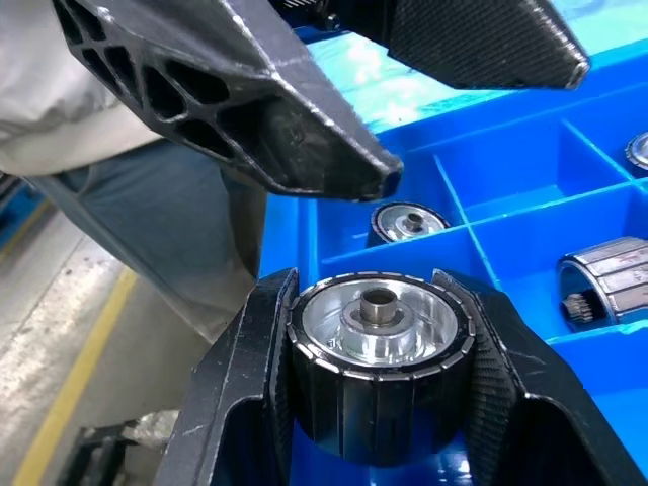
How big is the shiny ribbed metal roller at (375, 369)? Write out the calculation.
True size ≈ 3.8 cm
Endpoints: (361, 461), (390, 274)
Apparent size = √((390 - 361)² + (461 - 274)²) = 189 px
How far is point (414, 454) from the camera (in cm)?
7.1
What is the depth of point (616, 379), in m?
0.112
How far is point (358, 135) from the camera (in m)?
0.056
